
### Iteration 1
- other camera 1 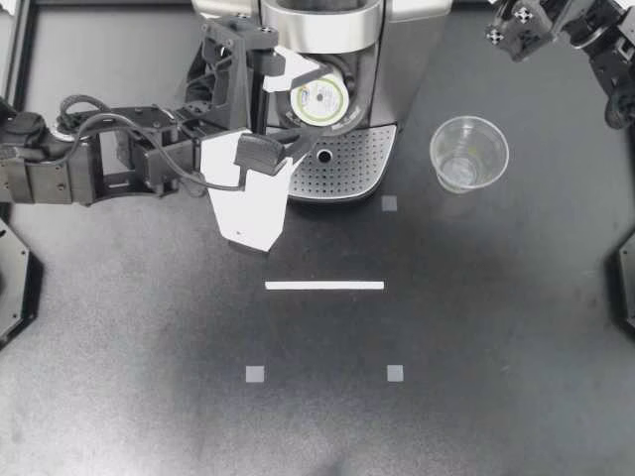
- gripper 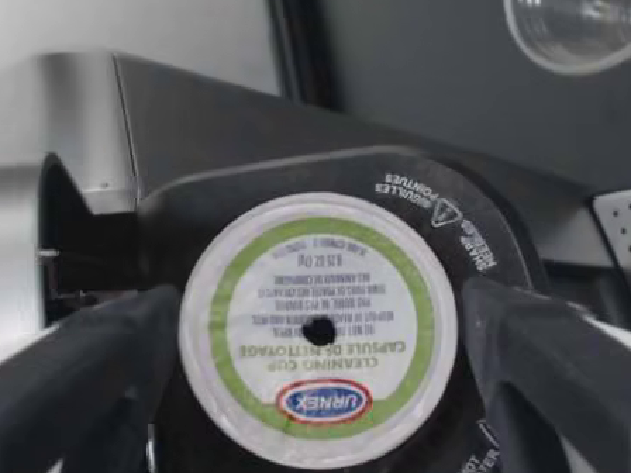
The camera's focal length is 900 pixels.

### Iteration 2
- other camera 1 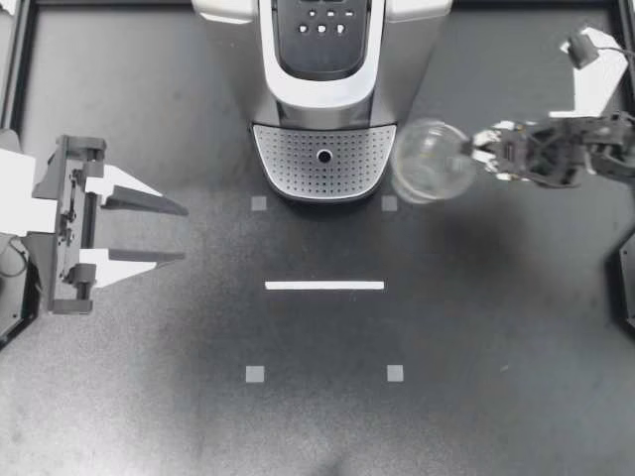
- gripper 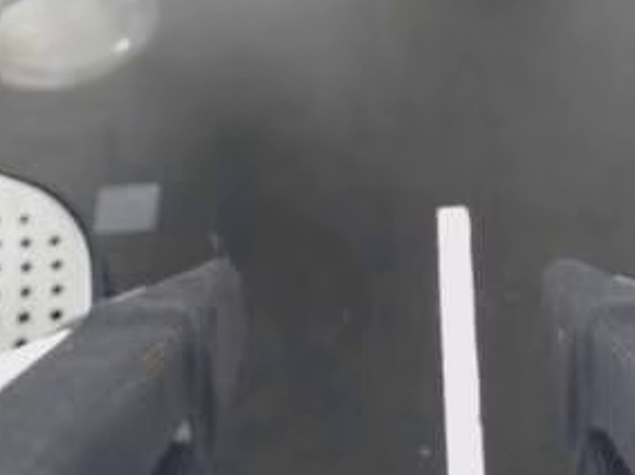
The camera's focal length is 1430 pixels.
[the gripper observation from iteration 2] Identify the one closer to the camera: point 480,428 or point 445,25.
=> Point 480,428.
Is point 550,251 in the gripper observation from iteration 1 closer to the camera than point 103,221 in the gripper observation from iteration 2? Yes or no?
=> Yes.
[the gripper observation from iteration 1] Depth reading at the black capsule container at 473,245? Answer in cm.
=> 18.2 centimeters.
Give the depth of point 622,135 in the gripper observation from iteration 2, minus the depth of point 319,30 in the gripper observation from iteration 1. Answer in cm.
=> -16.3 centimeters.
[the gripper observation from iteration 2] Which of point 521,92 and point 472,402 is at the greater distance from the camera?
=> Point 521,92.
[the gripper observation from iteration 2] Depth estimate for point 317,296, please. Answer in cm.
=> 43.4 centimeters.
